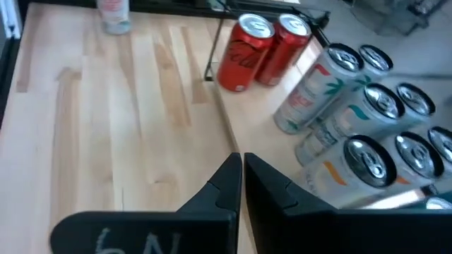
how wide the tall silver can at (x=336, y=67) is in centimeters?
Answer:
Probably around 5 centimeters.
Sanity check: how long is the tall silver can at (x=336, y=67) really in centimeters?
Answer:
Looks like 16 centimeters.
